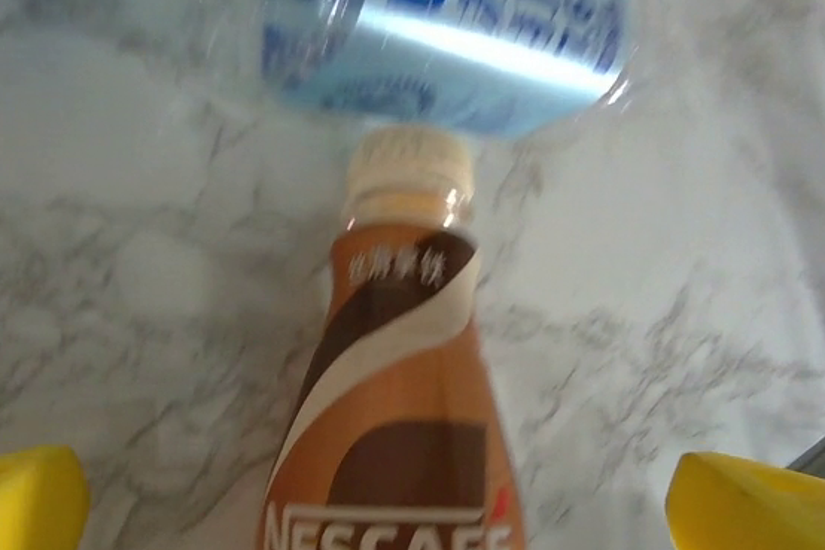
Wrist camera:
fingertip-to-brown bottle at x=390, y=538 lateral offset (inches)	0.1 right
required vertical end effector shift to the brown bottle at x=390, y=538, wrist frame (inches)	0.5 down
